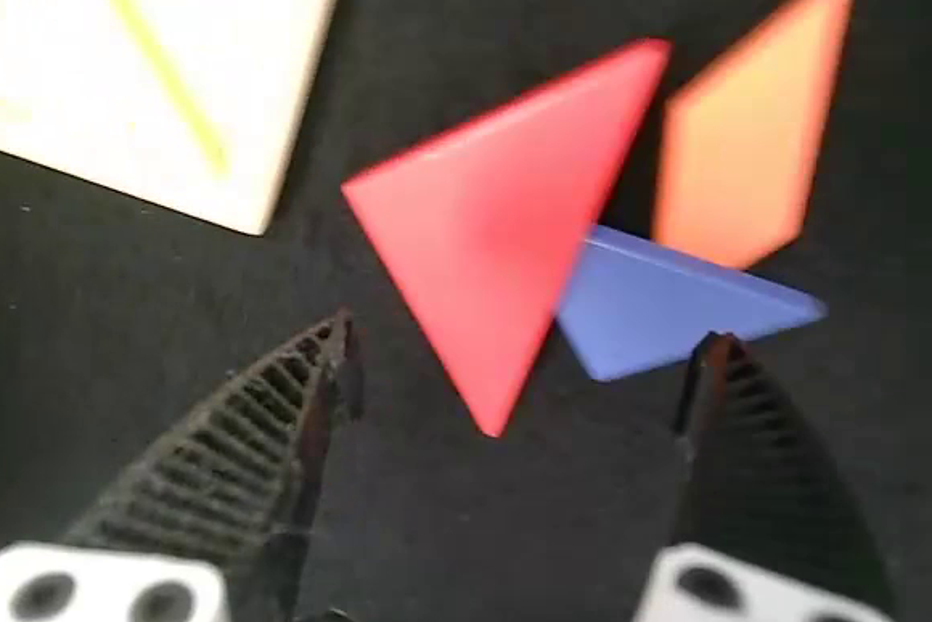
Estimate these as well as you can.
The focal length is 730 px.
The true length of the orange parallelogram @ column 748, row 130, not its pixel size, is 5 cm.
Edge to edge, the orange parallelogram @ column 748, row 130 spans 3 cm.
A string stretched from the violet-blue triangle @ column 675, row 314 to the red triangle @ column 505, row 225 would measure 4 cm.
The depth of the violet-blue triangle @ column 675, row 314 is 16 cm.
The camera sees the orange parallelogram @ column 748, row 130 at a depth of 15 cm.
